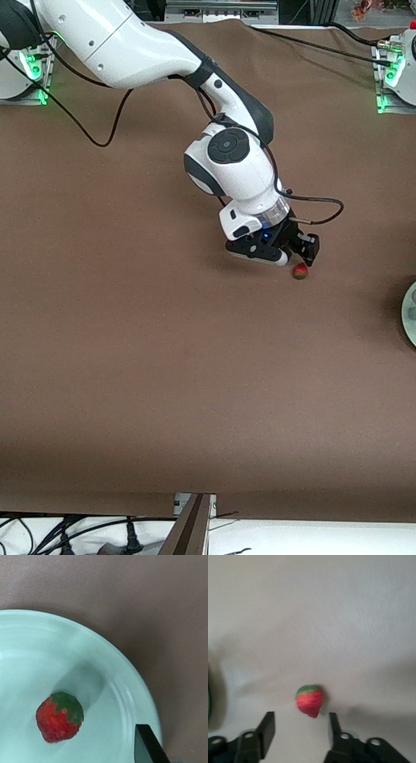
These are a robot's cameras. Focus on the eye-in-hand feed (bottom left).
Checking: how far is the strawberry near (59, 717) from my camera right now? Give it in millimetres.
About 184 millimetres.
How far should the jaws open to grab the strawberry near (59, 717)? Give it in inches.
1.3 inches or so.
